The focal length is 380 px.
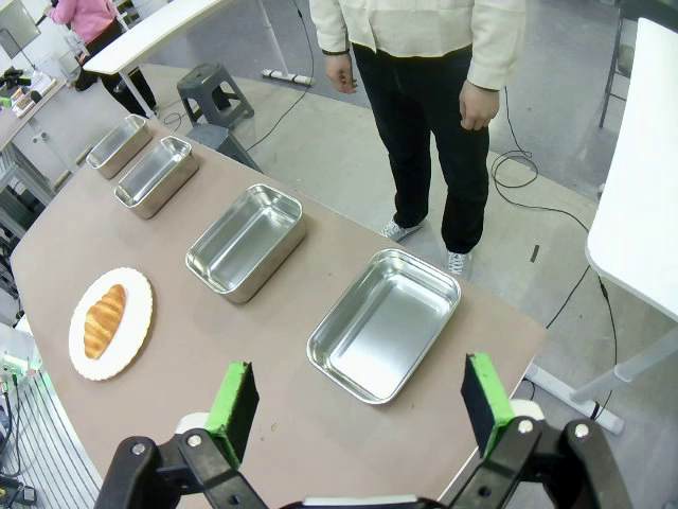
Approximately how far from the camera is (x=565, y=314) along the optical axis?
1300 mm

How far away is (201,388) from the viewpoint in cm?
51.5

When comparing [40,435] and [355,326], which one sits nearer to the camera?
[355,326]

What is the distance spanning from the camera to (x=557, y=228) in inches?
58.37

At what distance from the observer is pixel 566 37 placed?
2238mm

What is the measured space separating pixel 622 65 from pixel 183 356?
89.31 inches

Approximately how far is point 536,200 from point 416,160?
71.9cm

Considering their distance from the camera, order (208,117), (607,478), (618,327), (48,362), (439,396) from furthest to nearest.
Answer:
1. (208,117)
2. (618,327)
3. (48,362)
4. (439,396)
5. (607,478)

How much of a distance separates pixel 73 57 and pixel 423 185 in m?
4.67

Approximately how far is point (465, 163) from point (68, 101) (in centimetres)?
471.7

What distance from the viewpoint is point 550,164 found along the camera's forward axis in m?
1.67

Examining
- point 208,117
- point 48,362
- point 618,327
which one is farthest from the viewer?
point 208,117

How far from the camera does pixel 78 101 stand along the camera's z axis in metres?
3.37

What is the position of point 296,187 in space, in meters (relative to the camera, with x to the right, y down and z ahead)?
(-0.229, -0.397, 1.975)

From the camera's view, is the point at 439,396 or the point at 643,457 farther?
the point at 643,457

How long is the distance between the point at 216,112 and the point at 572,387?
7.630 feet

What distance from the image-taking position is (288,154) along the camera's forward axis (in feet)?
6.96

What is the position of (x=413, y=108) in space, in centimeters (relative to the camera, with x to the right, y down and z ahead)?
(21.2, -44.0, 102.0)

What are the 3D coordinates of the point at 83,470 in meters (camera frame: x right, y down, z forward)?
(-0.587, 0.475, 0.638)

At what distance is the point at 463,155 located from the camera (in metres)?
1.00

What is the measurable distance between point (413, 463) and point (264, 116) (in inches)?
94.39

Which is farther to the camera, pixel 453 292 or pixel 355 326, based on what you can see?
pixel 355 326

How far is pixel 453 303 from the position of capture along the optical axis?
454 millimetres
